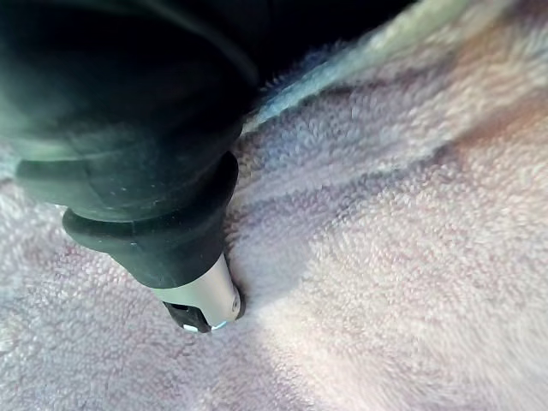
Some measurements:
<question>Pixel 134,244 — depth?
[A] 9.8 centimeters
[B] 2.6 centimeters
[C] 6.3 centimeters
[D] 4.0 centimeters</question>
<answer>[C] 6.3 centimeters</answer>
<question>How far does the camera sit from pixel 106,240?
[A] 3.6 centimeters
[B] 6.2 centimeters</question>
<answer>[B] 6.2 centimeters</answer>
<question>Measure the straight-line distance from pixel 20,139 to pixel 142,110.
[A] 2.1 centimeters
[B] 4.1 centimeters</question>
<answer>[A] 2.1 centimeters</answer>
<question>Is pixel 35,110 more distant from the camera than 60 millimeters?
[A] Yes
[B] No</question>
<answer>[B] No</answer>
